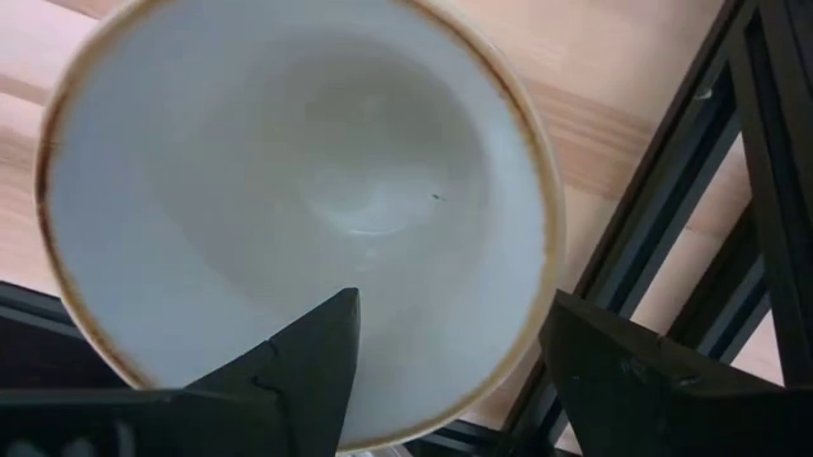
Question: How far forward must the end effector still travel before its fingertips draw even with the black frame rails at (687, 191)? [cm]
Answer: 6.5

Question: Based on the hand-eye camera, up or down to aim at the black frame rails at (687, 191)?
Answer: up

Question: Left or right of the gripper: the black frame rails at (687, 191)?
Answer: right

